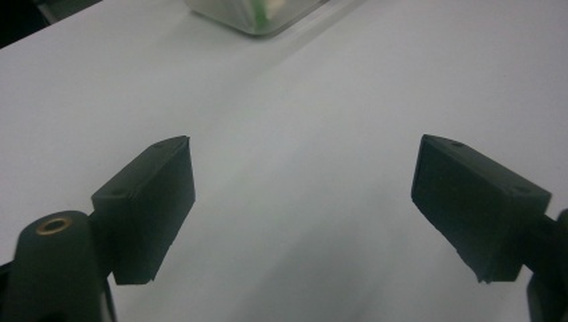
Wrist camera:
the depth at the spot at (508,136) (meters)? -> 0.153 meters
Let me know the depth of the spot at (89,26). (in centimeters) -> 32.7 centimeters
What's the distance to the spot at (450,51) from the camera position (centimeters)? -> 20.4 centimeters
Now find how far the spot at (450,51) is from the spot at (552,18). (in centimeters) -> 8.0 centimeters
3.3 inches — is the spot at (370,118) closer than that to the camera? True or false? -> False
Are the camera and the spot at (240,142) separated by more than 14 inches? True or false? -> False
